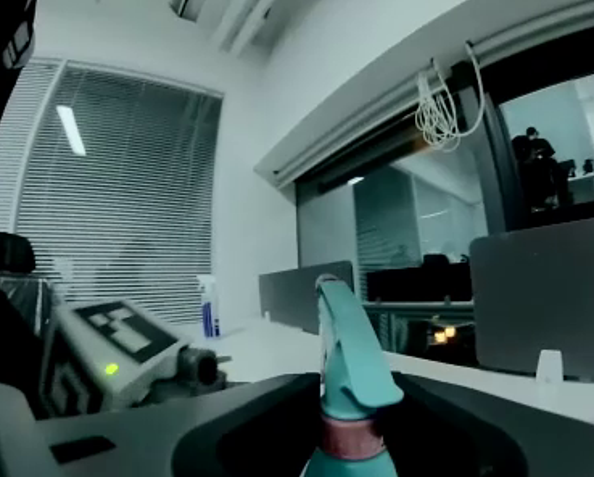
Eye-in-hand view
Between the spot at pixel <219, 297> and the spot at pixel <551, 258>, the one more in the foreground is the spot at pixel <551, 258>.
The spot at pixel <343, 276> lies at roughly 690 mm from the camera.
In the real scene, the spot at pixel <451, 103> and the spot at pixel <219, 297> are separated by 1565 mm, point to point.
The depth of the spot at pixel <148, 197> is 1420 mm.
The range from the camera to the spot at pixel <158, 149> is 1475 mm.
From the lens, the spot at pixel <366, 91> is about 950 mm away.
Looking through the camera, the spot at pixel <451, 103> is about 707 mm away.
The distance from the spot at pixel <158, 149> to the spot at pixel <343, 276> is 1454 mm.
